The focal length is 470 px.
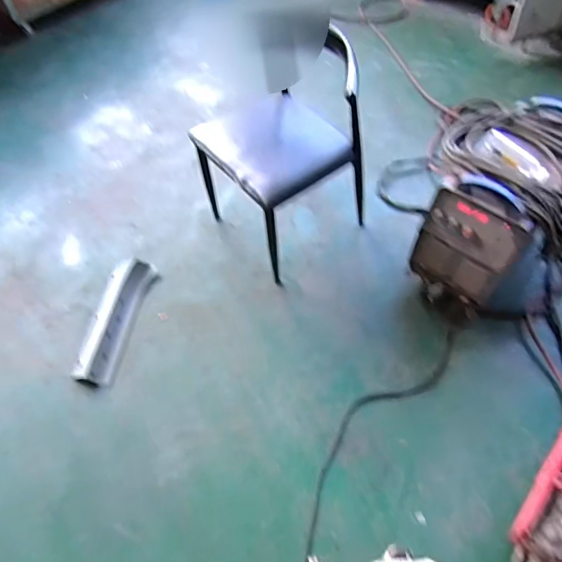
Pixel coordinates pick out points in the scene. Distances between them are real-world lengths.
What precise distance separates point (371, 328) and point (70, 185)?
153.4cm

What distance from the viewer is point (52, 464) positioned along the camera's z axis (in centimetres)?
147.5

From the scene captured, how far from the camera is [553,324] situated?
63.31 inches

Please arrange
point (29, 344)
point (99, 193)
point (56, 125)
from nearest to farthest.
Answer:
1. point (29, 344)
2. point (99, 193)
3. point (56, 125)

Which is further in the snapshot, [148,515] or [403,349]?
[403,349]

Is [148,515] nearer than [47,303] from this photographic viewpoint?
Yes

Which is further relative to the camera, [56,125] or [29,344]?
[56,125]

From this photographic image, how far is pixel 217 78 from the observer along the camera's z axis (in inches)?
104.63

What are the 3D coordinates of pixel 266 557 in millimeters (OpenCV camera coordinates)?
(-39, 766, 1301)

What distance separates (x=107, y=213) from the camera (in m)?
2.082

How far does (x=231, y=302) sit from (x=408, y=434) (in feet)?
2.469

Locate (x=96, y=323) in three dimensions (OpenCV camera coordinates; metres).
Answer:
(-0.681, 0.157, 1.737)

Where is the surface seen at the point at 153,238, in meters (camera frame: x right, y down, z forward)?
(-0.541, -0.179, 1.987)

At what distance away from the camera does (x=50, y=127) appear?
2.465m

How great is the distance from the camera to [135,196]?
83.49 inches

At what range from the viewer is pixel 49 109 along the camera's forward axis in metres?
2.544

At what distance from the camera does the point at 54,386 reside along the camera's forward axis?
1649 millimetres

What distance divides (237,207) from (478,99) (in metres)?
1.312

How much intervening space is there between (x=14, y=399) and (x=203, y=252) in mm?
854

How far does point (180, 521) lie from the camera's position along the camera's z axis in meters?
1.363

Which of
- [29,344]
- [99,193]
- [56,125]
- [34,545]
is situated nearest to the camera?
[34,545]

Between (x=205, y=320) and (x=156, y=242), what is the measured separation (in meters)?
0.480

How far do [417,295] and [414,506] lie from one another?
686 mm
